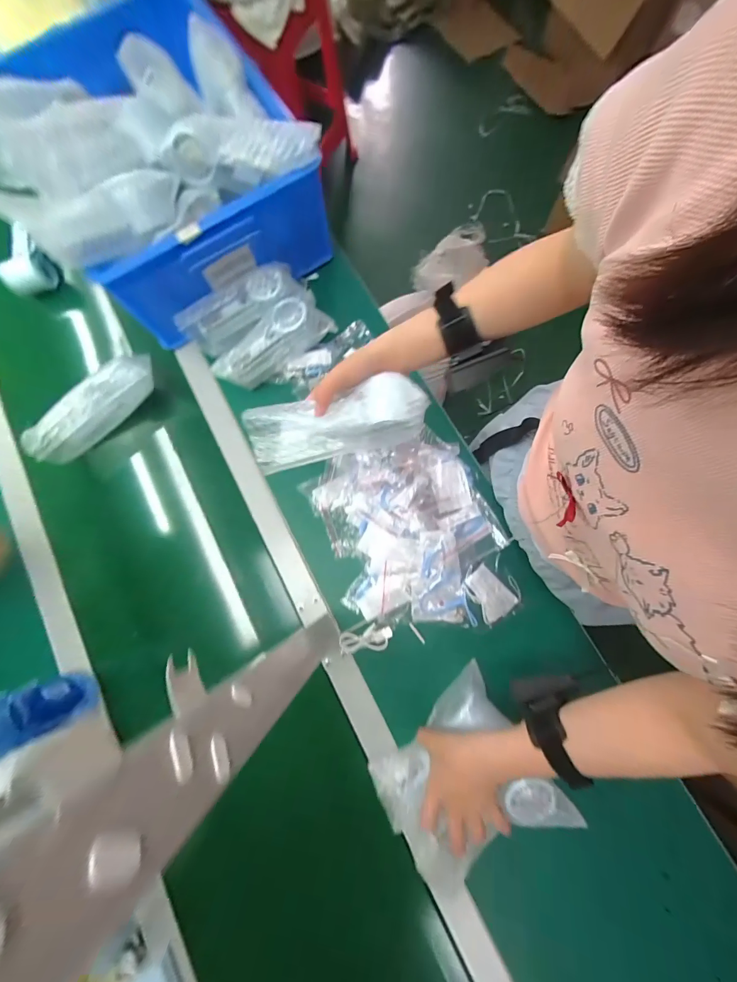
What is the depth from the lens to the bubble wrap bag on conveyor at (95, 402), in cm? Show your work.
Edges: (29, 457), (149, 358)
Actual size parallel to the image plane ≈ 23.7 cm
Apparent size = √((149 - 29)² + (457 - 358)²) = 156 px
Focal length ≈ 370 px
Distance from the camera = focal length · actual size / apparent size = 370 · 23.7 / 156 = 56.2 cm
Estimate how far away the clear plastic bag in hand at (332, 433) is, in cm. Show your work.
Edges: (250, 445), (427, 398)
Actual size parallel to the image plane ≈ 19.7 cm
Apparent size = √((427 - 250)² + (445 - 398)²) = 183 px
Distance from the camera = focal length · actual size / apparent size = 370 · 19.7 / 183 = 39.8 cm
